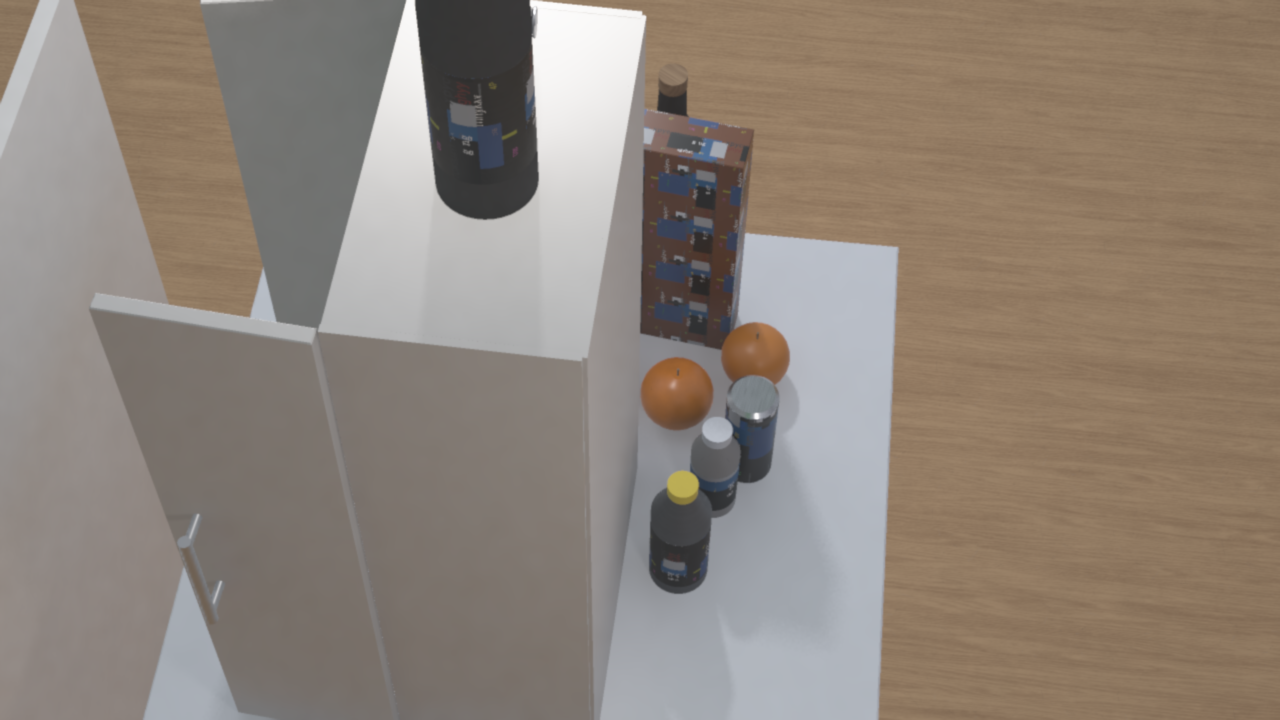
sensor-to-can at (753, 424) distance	2.01 meters
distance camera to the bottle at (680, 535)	1.94 meters
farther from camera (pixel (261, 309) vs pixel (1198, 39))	pixel (1198, 39)
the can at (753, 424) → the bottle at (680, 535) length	0.15 meters
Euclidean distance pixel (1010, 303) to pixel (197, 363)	1.86 meters
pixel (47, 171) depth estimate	2.08 meters
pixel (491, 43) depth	1.30 meters
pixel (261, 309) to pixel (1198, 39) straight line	1.85 meters
